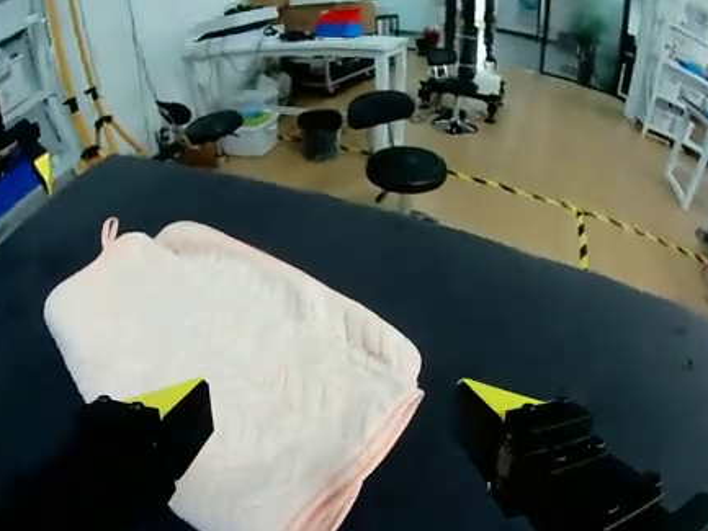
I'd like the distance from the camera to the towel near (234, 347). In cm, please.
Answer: 27.7 cm
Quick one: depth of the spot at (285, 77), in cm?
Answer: 256.5 cm
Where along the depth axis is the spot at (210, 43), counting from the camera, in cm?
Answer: 182.5 cm
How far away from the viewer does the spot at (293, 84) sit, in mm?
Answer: 2691 mm
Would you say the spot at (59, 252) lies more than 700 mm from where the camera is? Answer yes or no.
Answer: No
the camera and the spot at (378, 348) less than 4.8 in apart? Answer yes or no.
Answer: No
